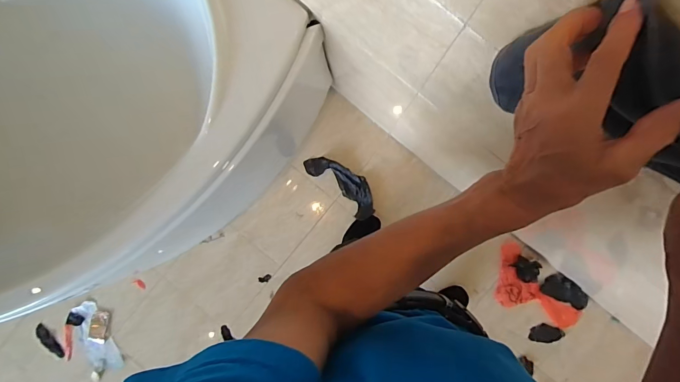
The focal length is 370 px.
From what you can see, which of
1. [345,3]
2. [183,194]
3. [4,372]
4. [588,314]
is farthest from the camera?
[588,314]

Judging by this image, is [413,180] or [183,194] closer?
[183,194]

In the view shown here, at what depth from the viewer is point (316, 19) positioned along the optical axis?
2.501 feet

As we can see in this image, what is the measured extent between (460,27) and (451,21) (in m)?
0.013

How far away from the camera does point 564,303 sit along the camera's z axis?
1.224 metres

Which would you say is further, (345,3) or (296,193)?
(296,193)

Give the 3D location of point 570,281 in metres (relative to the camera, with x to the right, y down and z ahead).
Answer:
(0.756, 0.298, 1.224)

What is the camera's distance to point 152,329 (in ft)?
3.948

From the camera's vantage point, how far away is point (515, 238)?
1232mm

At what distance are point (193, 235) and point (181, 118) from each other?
3.489 ft

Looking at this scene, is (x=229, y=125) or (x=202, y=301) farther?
(x=202, y=301)

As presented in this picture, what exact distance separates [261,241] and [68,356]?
0.642m

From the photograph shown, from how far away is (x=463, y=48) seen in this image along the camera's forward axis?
458mm

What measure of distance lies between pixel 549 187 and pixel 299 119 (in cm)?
102.5

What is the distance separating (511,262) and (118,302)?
1258 millimetres

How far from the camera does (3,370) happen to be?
3.269ft

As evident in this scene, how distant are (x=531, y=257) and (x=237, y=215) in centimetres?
99.4

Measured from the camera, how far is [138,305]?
46.75 inches

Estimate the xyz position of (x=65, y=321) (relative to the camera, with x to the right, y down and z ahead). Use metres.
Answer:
(-0.814, 0.387, 1.105)

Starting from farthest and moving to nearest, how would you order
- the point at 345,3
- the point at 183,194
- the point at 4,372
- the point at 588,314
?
1. the point at 588,314
2. the point at 4,372
3. the point at 183,194
4. the point at 345,3

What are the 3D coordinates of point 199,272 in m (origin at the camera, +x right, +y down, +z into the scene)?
(-0.466, 0.272, 1.239)

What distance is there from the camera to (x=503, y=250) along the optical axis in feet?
4.052

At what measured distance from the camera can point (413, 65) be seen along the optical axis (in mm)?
609
